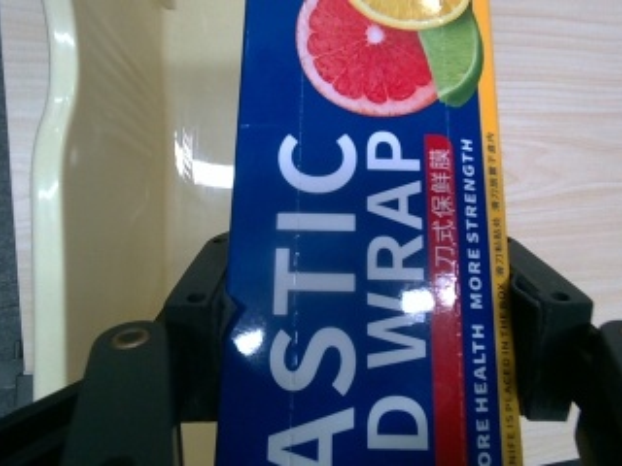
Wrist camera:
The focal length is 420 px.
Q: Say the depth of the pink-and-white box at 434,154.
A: I can't answer that: there isn't a pink-and-white box in the photo.
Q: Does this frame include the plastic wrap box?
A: Yes.
